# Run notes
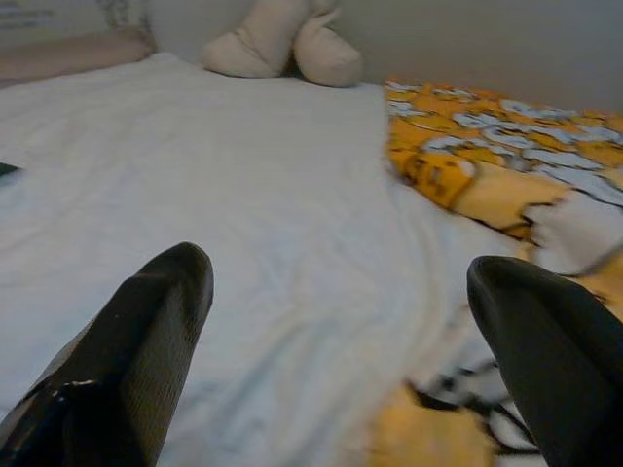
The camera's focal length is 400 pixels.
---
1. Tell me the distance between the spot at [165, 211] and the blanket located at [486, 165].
40.4 cm
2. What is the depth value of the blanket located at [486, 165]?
51.4 cm
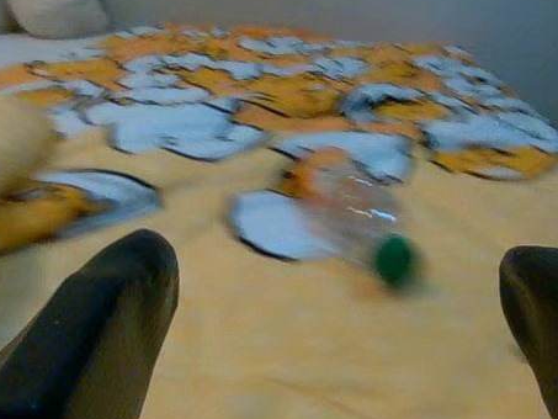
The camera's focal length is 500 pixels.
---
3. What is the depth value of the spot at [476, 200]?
42.3 cm
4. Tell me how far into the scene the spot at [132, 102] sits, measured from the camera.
68.9 cm
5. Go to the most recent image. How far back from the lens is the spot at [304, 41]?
115.1 cm
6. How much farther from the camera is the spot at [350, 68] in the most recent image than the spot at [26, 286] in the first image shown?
58.6 cm
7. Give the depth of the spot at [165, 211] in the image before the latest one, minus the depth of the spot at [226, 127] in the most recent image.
-13.6 cm
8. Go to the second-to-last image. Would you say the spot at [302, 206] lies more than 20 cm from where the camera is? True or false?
True
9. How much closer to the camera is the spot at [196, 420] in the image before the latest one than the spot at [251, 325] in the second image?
4.0 cm
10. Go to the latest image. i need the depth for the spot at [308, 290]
31.6 cm
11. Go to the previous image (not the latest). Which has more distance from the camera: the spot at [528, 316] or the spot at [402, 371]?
The spot at [402, 371]
